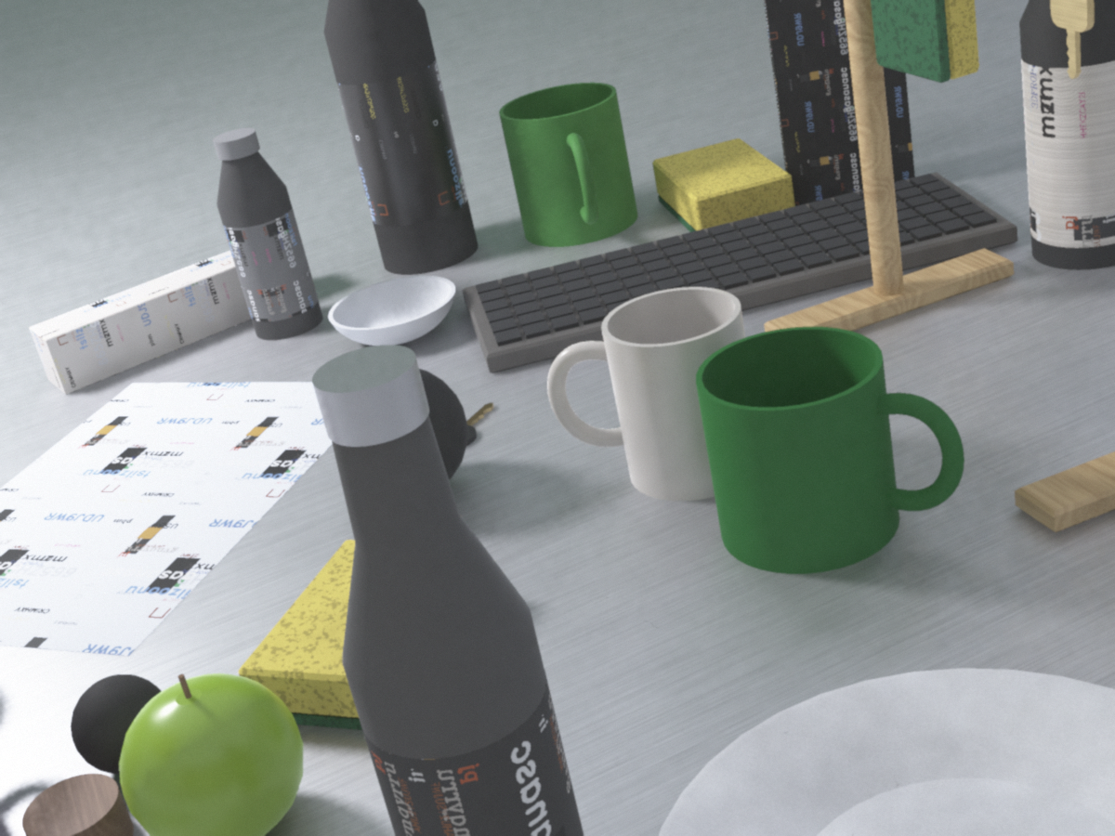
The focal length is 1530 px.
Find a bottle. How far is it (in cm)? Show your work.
Pixel: (264, 240)
Opposite edges: (232, 130), (291, 336)
Size in the image = √((291 - 232)² + (336 - 130)²) = 214 px
Real size ≈ 15.1 cm
Depth = focal length · real size / size in the image = 1530 · 15.1 / 214 = 108.0 cm
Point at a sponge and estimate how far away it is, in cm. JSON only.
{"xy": [721, 185], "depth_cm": 111.4}
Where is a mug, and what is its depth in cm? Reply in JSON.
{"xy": [655, 385], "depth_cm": 76.3}
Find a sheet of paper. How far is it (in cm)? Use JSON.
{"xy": [145, 507], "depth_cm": 90.2}
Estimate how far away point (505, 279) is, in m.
1.078
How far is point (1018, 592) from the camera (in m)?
0.667
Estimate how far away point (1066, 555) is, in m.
0.685
